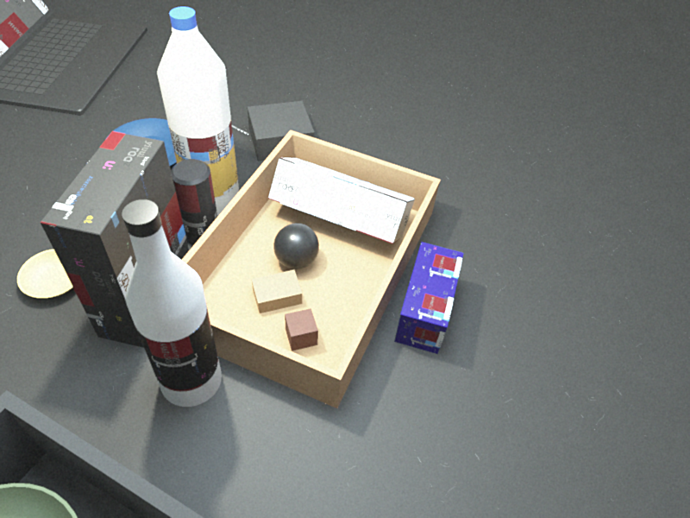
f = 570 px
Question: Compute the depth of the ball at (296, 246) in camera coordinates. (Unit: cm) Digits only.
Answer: 79.8

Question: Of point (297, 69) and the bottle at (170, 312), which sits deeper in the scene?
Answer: point (297, 69)

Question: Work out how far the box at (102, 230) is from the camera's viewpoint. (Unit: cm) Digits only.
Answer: 58.5

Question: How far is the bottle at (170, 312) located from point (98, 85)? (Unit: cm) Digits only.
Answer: 72.8

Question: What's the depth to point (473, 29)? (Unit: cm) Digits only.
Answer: 134.3

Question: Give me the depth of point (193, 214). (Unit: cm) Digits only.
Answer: 80.8

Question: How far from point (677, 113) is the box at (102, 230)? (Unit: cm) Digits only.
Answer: 113.1

